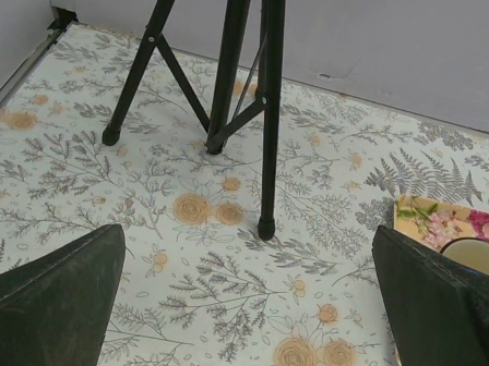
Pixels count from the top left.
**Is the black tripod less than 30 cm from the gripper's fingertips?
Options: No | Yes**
Yes

